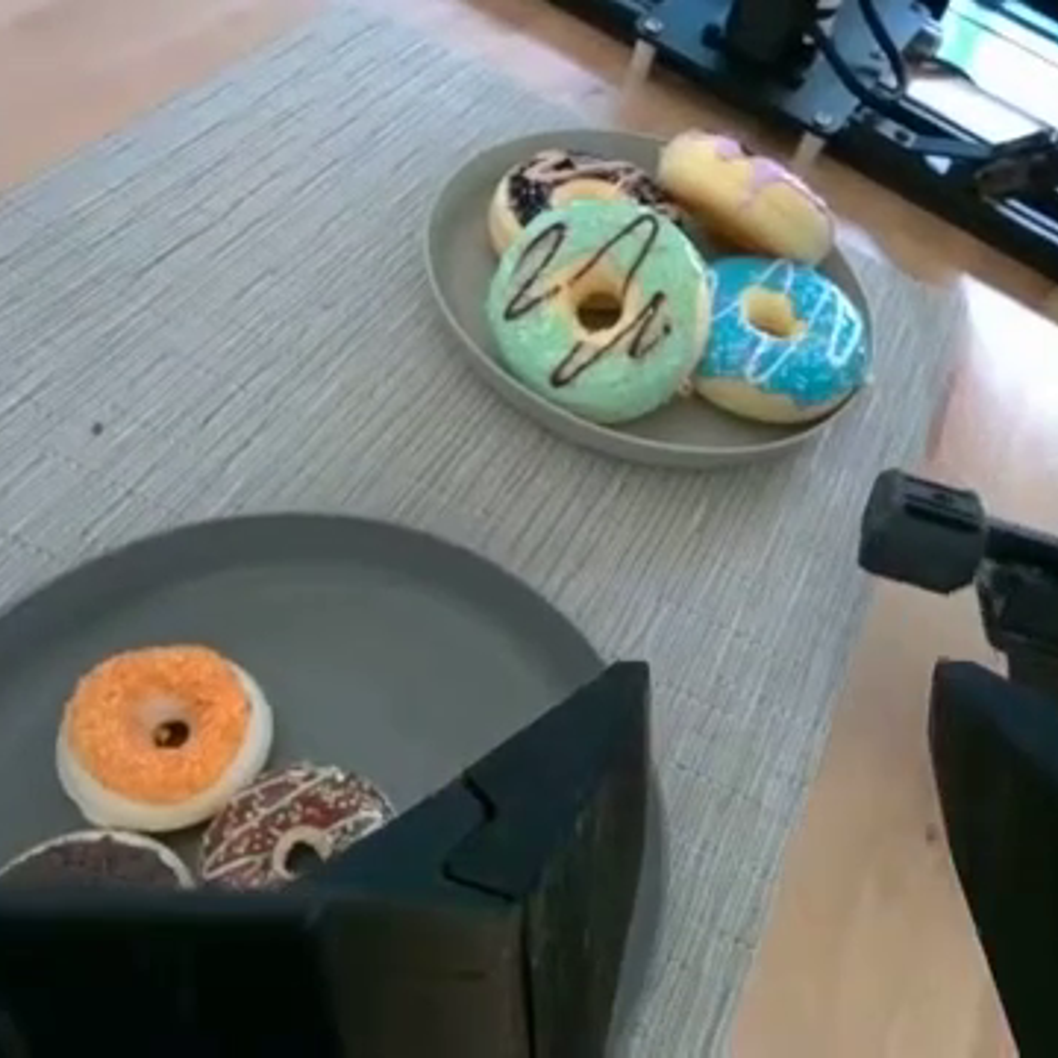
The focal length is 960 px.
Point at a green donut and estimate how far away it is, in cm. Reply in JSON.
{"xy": [598, 251], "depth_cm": 35.4}
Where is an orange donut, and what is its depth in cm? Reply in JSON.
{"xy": [168, 724], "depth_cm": 25.5}
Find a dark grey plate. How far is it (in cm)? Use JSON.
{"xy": [689, 436], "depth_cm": 38.8}
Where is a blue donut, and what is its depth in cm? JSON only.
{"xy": [789, 348], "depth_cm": 38.9}
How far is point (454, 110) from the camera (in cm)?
48.3
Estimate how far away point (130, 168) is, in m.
0.39
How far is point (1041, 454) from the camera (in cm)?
47.4
